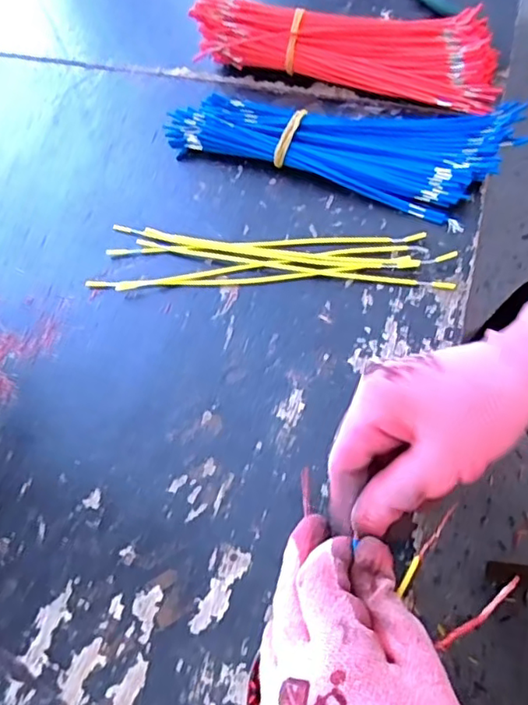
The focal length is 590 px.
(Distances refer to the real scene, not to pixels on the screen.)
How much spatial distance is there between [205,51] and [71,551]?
1.294ft

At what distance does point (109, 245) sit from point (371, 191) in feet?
0.648

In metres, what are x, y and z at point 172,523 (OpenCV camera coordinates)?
(-0.048, 0.098, 0.355)

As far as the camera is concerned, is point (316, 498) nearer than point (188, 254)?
Yes

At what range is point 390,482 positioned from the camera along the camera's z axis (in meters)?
0.274

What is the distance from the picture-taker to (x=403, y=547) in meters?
0.315

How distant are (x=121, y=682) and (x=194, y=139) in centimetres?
36.8

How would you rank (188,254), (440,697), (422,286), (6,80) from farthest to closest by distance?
(6,80) → (188,254) → (422,286) → (440,697)

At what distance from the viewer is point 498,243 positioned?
3.300 ft

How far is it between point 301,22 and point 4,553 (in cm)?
43.8

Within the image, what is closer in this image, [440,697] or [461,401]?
[440,697]

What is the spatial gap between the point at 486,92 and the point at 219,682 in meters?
0.438

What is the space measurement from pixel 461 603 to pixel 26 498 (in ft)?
2.067

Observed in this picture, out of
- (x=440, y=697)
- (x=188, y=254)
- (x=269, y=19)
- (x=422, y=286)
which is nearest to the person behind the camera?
(x=440, y=697)

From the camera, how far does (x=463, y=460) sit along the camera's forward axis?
26.4cm

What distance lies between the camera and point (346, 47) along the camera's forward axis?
0.465 m

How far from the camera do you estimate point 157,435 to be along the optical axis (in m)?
0.385

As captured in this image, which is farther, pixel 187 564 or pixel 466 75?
pixel 466 75

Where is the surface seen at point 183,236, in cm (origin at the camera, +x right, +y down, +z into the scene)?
(-5.4, -8.6, 44.3)

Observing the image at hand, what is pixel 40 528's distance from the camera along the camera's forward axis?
37.3cm

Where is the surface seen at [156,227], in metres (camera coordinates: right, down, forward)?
(-0.074, -0.095, 0.456)

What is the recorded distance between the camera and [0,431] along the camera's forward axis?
40.6 centimetres

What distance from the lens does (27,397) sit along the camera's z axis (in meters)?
0.414
